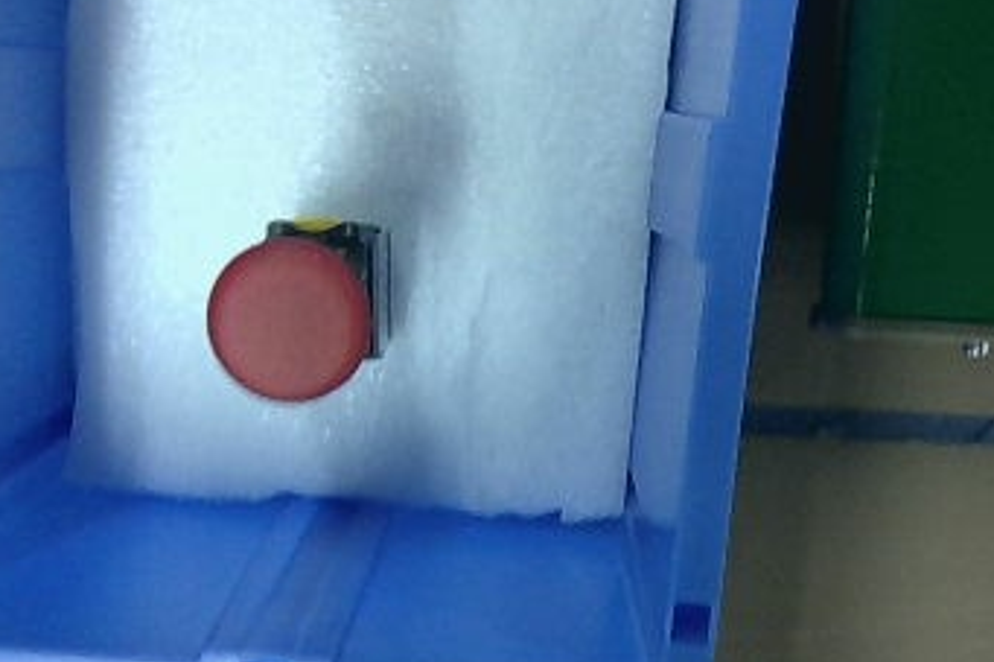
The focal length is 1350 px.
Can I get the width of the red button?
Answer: ~1.5 inches
